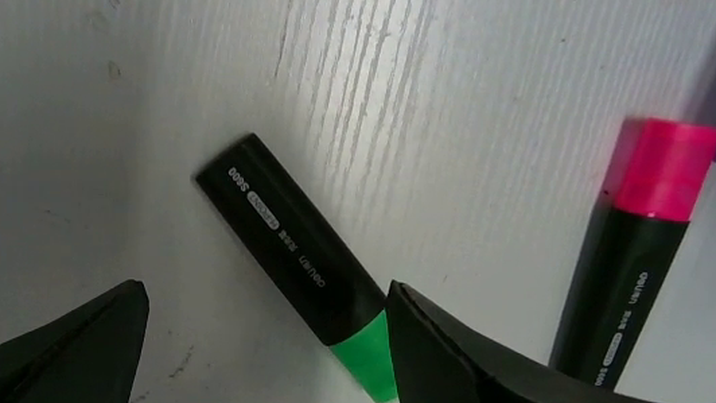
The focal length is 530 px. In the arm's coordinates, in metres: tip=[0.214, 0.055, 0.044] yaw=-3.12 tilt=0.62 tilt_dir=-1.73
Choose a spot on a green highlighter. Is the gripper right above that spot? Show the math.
Green highlighter: pixel (288, 236)
Going straight down, the gripper lands at: (257, 260)
Offset right in the image ≈ 0.010 m
Offset up in the image ≈ 0.009 m
Image right, in the arm's axes = (cos(yaw), sin(yaw)) = (cos(-3.12), sin(-3.12)) = (-1.000, -0.022)
Image up, in the arm's axes = (-sin(yaw), cos(yaw)) = (0.022, -1.000)
Move = offset right × image right + offset up × image up = 0.010 × (-1.000, -0.022) + 0.009 × (0.022, -1.000) = (-0.010, -0.009) m
Target = tip + move = (0.214, 0.055) + (-0.010, -0.009) = (0.204, 0.046) m
Distance to move = √((-0.010)² + (-0.009)²) = 0.013 m
Lined up (within 0.02 m)? 0.013 < 0.02, so yes
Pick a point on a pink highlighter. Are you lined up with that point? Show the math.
Pink highlighter: pixel (646, 223)
Going straight down, the gripper lands at: (257, 260)
Offset right in the image ≈ 0.133 m
Offset up in the image ≈ 0.012 m
Image right, in the arm's axes = (cos(yaw), sin(yaw)) = (cos(-3.12), sin(-3.12)) = (-1.000, -0.022)
Image up, in the arm's axes = (-sin(yaw), cos(yaw)) = (0.022, -1.000)
Move = offset right × image right + offset up × image up = 0.133 × (-1.000, -0.022) + 0.012 × (0.022, -1.000) = (-0.133, -0.015) m
Target = tip + move = (0.214, 0.055) + (-0.133, -0.015) = (0.081, 0.040) m
Distance to move = √((-0.133)² + (-0.015)²) = 0.134 m
Lined up (within 0.02 m)? 0.134 ≥ 0.02, so no
